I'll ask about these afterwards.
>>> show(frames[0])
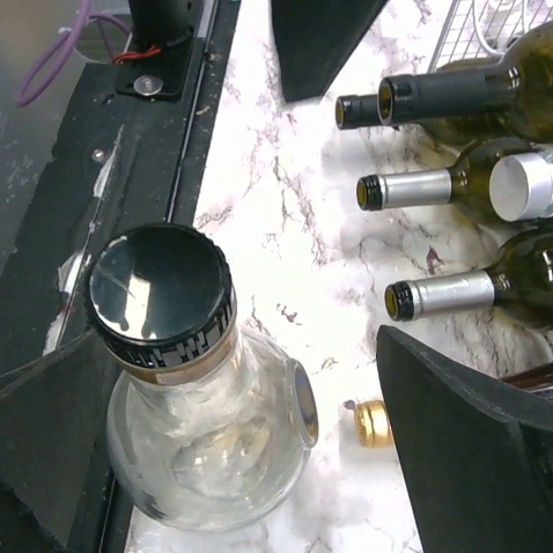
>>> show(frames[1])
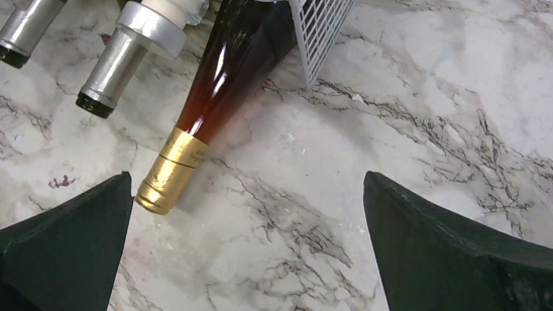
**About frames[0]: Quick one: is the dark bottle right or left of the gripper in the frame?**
Right.

